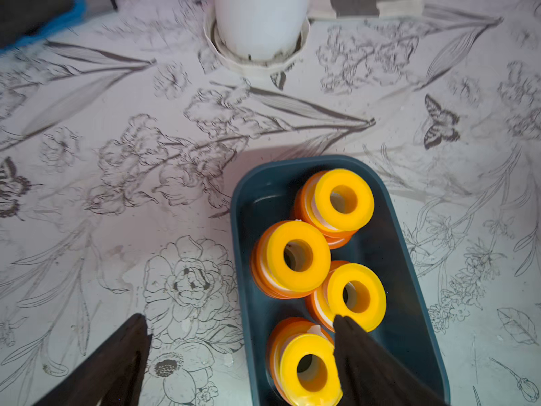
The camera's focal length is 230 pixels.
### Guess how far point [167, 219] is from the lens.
About 275 millimetres

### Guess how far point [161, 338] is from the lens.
About 240 millimetres

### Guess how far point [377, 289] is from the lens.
About 241 millimetres

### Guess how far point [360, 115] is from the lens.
About 358 millimetres

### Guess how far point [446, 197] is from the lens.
About 339 millimetres

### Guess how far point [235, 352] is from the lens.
About 250 millimetres

